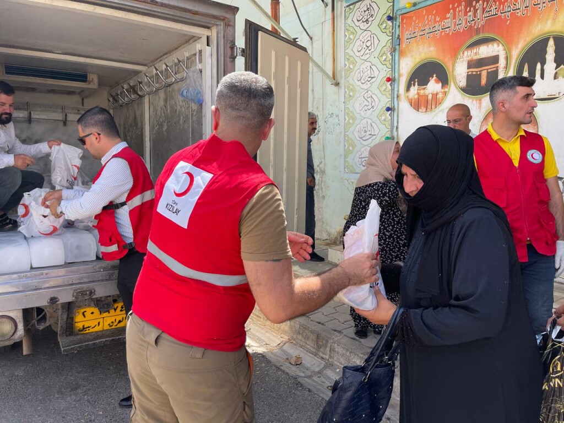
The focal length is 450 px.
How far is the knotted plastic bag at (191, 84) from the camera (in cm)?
391.2
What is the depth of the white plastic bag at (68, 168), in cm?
371.3
